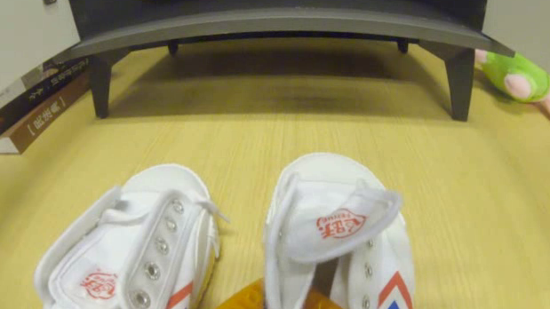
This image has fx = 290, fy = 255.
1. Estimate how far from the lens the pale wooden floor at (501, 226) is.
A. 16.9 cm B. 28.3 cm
A
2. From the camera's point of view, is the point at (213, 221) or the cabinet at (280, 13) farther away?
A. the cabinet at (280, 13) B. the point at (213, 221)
A
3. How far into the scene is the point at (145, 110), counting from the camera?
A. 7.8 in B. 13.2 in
B
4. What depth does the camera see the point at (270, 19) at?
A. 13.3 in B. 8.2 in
B
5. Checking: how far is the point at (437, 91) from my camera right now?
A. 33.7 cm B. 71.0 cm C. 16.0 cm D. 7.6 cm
A
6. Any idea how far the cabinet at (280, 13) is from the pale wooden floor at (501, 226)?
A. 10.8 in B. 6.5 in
A
